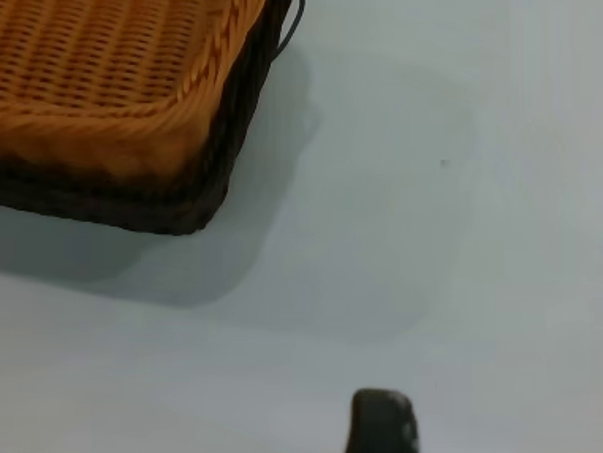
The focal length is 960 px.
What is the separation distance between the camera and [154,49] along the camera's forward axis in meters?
0.565

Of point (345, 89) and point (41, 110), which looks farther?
point (345, 89)

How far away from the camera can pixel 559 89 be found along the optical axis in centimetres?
59.5

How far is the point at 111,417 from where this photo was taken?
0.490 meters

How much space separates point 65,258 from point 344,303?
0.520 ft

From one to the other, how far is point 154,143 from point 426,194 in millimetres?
189

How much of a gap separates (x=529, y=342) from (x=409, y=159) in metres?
0.131

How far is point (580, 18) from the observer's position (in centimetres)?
62.7

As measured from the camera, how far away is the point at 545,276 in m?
0.525

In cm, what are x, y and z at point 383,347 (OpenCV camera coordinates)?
(4.3, 6.3, 50.5)

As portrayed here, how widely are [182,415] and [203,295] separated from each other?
68mm

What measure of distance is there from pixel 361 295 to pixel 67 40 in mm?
238

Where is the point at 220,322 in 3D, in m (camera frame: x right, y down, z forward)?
(-0.043, 0.051, 0.516)

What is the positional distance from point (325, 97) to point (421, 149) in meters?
0.071

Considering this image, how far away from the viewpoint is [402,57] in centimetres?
61.2

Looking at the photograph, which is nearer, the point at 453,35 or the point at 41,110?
the point at 41,110

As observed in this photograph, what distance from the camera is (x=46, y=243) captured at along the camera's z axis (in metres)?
0.546

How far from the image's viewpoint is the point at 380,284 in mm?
525

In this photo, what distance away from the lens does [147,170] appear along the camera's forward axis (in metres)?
0.458

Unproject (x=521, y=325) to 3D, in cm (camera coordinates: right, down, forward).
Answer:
(11.5, 5.2, 50.9)
